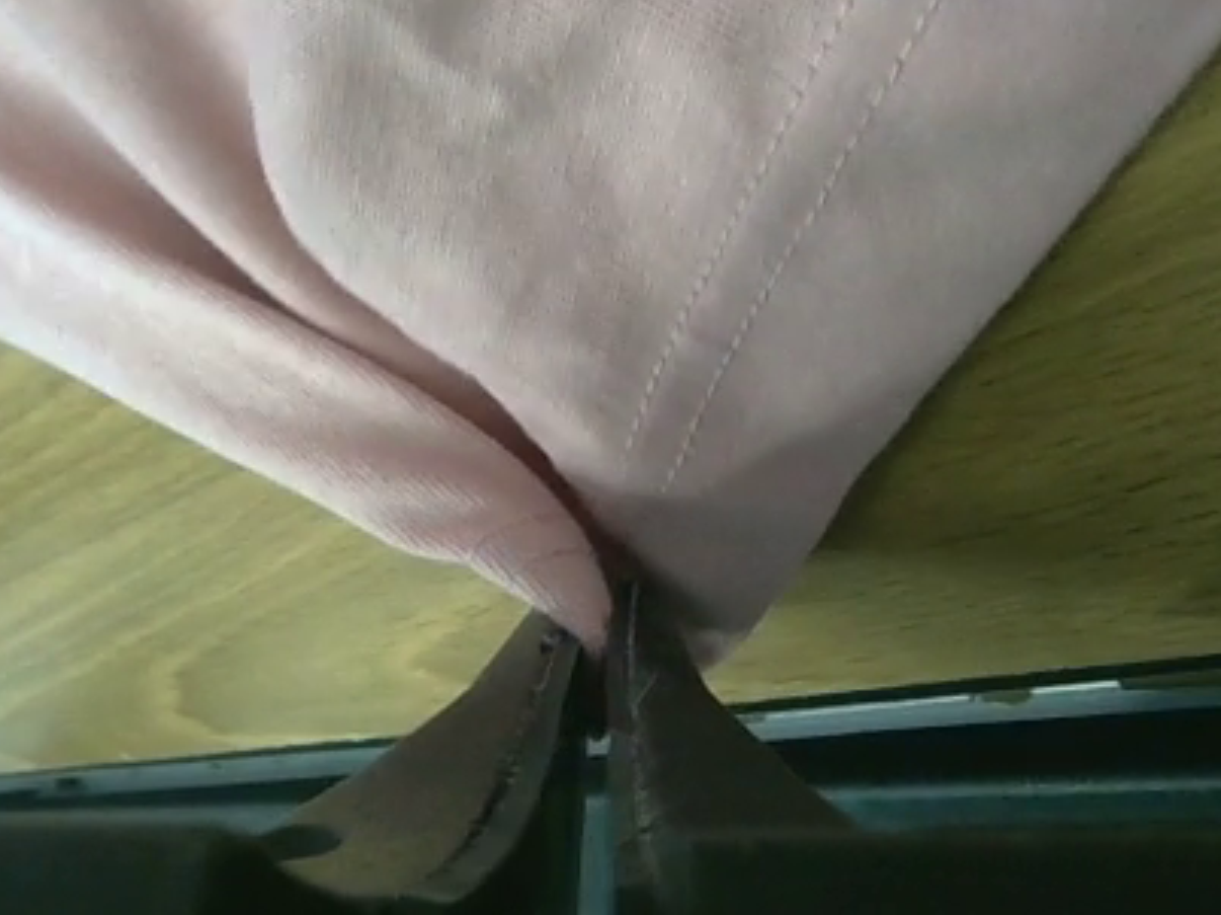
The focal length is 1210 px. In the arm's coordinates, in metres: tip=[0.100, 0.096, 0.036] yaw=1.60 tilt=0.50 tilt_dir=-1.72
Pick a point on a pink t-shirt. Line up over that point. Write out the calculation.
Pink t-shirt: pixel (520, 126)
Going straight down, the gripper lands at: (658, 528)
Error right in the image ≈ -0.012 m
Error up in the image ≈ 0.058 m
Image right, in the arm's axes = (cos(yaw), sin(yaw)) = (cos(1.60), sin(1.60)) = (-0.029, 1.000)
Image up, in the arm's axes = (-sin(yaw), cos(yaw)) = (-1.000, -0.029)
Move = error right × image right + error up × image up = -0.012 × (-0.029, 1.000) + 0.058 × (-1.000, -0.029) = (-0.058, -0.014) m
Goal = tip + move = (0.100, 0.096) + (-0.058, -0.014) = (0.042, 0.082) m
Length of the move = √((-0.058)² + (-0.014)²) = 0.060 m
Lined up before moving (within 0.02 m)? 0.060 ≥ 0.02, so no
